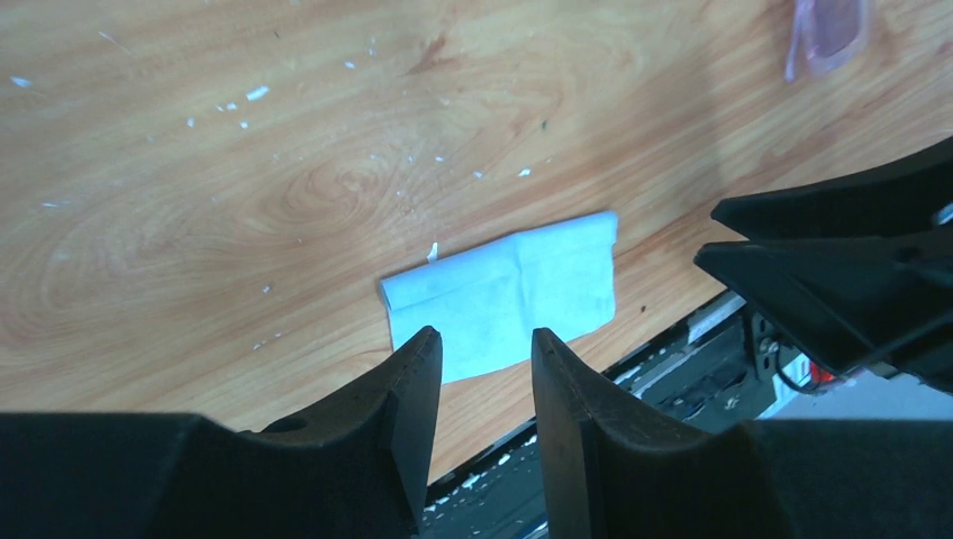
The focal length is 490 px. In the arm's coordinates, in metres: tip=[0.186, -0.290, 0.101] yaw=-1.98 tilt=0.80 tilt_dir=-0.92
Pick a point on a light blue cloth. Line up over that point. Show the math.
Light blue cloth: pixel (506, 294)
Going straight down, the gripper lands at: (400, 280)
Error right in the image ≈ 0.058 m
Error up in the image ≈ -0.013 m
Image right, in the arm's axes = (cos(yaw), sin(yaw)) = (cos(-1.98), sin(-1.98)) = (-0.398, -0.917)
Image up, in the arm's axes = (-sin(yaw), cos(yaw)) = (0.917, -0.398)
Move = error right × image right + error up × image up = 0.058 × (-0.398, -0.917) + (-0.013) × (0.917, -0.398) = (-0.035, -0.048) m
New position = tip + move = (0.186, -0.290) + (-0.035, -0.048) = (0.151, -0.338) m
Distance to move = √((-0.035)² + (-0.048)²) = 0.059 m
Already lined up (within 0.02 m)? 0.059 ≥ 0.02, so no
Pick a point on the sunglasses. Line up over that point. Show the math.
Sunglasses: pixel (829, 32)
Going straight down, the gripper lands at: (400, 280)
Error right in the image ≈ 0.281 m
Error up in the image ≈ 0.145 m
Image right, in the arm's axes = (cos(yaw), sin(yaw)) = (cos(-1.98), sin(-1.98)) = (-0.398, -0.917)
Image up, in the arm's axes = (-sin(yaw), cos(yaw)) = (0.917, -0.398)
Move = error right × image right + error up × image up = 0.281 × (-0.398, -0.917) + 0.145 × (0.917, -0.398) = (0.021, -0.315) m
New position = tip + move = (0.186, -0.290) + (0.021, -0.315) = (0.207, -0.605) m
Distance to move = √(0.021² + (-0.315)²) = 0.316 m
Already lined up (within 0.02 m)? 0.316 ≥ 0.02, so no
